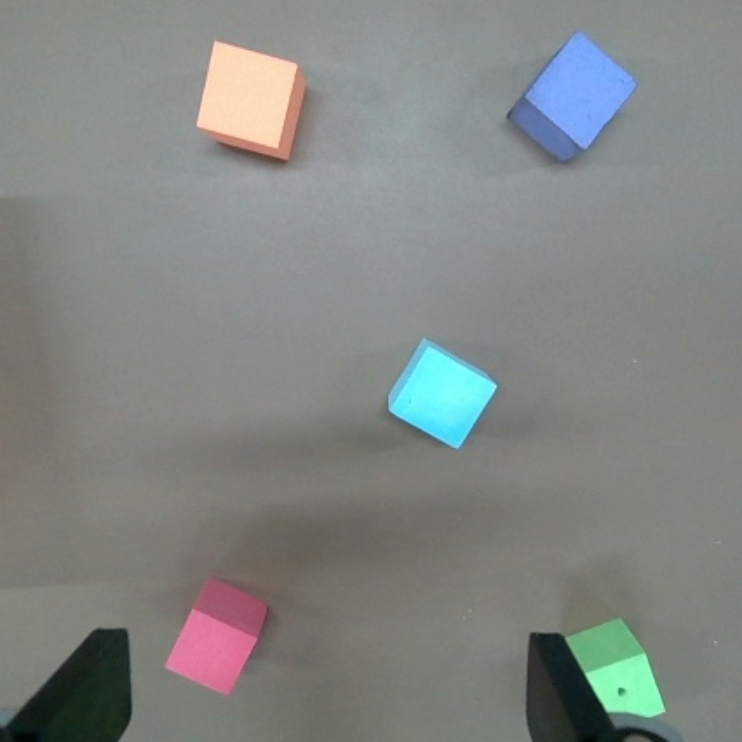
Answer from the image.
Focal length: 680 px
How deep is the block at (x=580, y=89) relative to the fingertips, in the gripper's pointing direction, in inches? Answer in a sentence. Depth-wise, along the approach, the block at (x=580, y=89) lies in front of the fingers by 13.2 inches.
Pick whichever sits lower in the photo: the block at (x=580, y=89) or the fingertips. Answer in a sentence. In the photo, the fingertips appear lower than the block at (x=580, y=89).
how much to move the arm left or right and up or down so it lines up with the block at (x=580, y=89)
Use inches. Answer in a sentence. To center the block at (x=580, y=89) on the tool axis, the gripper moves 6.1 inches right and 9.8 inches up.
